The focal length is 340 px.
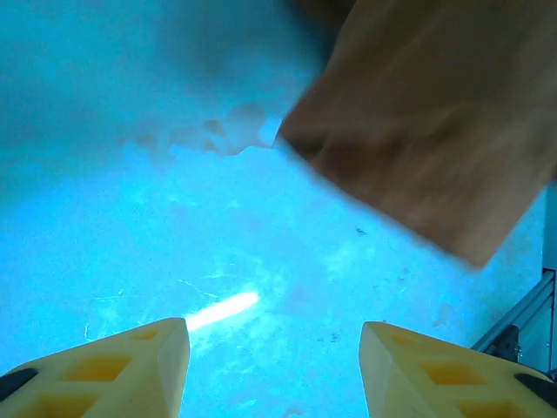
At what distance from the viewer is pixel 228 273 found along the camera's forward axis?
0.637 ft

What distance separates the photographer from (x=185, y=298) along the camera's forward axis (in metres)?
0.180

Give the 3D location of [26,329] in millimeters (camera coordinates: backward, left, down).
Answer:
(-138, 100, 48)

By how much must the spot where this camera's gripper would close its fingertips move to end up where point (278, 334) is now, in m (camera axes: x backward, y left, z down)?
(-0.128, -0.003, 0.045)

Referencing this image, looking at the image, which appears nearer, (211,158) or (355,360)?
(211,158)

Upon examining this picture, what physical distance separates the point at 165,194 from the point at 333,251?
0.130 m

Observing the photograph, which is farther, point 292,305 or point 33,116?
point 292,305

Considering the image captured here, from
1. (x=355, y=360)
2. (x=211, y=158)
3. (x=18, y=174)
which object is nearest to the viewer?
(x=18, y=174)

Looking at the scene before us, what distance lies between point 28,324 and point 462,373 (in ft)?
0.510

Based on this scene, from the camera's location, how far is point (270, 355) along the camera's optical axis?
0.219 meters

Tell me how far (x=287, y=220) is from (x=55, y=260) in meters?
0.127

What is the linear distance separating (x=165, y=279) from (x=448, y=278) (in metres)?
0.312

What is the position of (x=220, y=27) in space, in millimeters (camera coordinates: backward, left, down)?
(-177, 27, -96)

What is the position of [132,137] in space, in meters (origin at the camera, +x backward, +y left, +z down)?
(-0.156, 0.064, -0.034)

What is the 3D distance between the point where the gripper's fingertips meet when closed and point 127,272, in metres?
0.096

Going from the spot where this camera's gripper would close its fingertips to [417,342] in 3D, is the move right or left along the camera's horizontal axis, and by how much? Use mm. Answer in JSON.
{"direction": "right", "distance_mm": 32}

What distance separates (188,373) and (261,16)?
201 millimetres

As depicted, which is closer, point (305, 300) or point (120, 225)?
point (120, 225)

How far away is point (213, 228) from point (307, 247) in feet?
0.239

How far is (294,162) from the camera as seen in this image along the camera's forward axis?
0.217 m

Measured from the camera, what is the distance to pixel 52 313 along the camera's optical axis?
0.469 feet

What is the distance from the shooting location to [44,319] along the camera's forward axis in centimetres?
14.2

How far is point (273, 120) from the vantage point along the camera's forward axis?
0.668 feet

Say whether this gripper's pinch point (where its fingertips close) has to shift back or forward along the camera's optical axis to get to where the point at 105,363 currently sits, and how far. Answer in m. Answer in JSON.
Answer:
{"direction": "back", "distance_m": 0.021}

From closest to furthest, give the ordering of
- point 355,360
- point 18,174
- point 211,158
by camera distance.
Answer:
1. point 18,174
2. point 211,158
3. point 355,360

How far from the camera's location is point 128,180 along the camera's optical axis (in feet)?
0.514

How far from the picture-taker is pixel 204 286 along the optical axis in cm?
18.6
